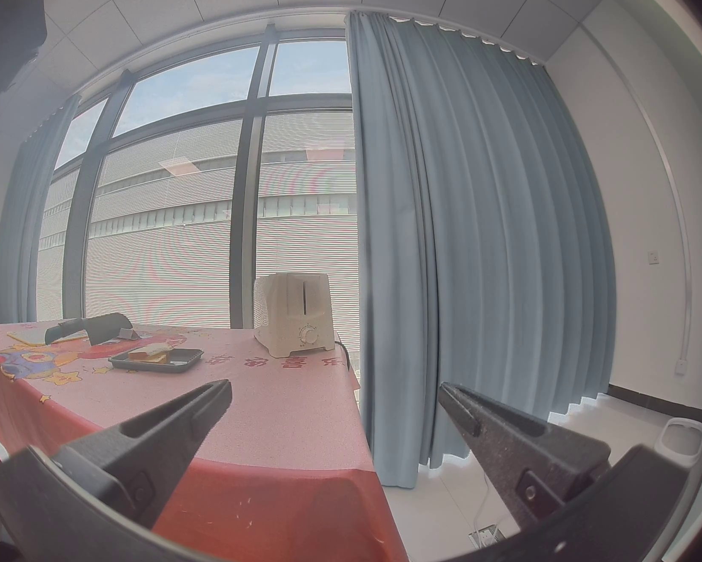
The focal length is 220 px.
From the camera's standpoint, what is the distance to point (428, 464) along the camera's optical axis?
824mm

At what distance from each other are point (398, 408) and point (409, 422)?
0.248ft

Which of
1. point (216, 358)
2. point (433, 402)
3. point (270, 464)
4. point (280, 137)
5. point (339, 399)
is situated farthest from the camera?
point (280, 137)

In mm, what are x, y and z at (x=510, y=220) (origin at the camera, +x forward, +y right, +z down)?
(971, 813, -300)

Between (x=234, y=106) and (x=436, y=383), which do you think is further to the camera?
(x=234, y=106)

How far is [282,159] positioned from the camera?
3.456 ft

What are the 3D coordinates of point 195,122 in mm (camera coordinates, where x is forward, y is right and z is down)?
(1008, -966, -1005)

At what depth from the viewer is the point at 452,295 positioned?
914 mm

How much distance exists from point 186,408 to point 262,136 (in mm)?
1384

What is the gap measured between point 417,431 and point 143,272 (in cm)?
163.4

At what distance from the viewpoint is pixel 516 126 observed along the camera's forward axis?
99.3 centimetres

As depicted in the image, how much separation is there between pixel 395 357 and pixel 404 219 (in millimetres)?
535

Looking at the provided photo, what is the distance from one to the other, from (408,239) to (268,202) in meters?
0.709

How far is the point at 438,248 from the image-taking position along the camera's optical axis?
91.3 centimetres

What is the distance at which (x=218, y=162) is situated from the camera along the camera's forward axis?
1034 mm

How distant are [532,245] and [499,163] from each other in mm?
461

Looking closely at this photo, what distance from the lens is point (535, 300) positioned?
38.01 inches

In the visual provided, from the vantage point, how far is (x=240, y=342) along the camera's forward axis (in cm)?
50.0

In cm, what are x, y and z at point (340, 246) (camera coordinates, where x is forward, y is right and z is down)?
(105.5, -5.0, -16.4)

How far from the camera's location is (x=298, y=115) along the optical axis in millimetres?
1070

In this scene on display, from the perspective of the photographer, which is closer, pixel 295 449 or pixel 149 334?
pixel 295 449

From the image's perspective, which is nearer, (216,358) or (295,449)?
(295,449)

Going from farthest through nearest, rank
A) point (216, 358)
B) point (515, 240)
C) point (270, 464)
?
point (515, 240)
point (216, 358)
point (270, 464)
